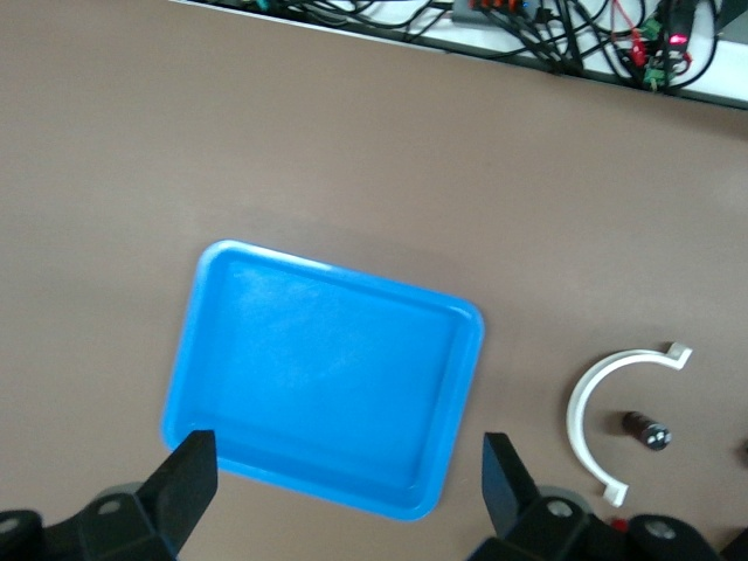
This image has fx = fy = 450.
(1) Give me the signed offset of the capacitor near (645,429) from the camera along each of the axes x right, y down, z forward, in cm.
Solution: (29.0, 15.6, 48.6)
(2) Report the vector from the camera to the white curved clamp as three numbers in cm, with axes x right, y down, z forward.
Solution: (33.4, 8.3, 50.6)
